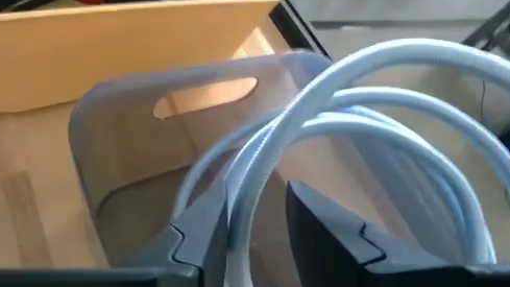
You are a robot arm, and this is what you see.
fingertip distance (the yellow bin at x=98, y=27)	10.9 cm
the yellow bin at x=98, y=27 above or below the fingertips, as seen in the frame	above
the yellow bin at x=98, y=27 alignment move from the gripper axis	left 7.1 cm and up 5.1 cm
